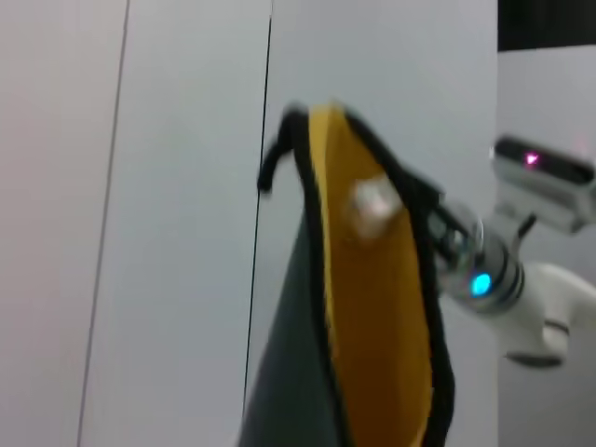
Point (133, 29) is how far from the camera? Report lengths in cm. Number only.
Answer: 64
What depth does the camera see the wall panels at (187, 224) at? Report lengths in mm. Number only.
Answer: 763
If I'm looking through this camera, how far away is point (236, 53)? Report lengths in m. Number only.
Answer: 0.86
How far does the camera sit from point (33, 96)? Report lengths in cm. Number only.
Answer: 52
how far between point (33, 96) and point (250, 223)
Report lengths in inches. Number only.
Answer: 19
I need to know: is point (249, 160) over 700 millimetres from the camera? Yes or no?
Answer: yes
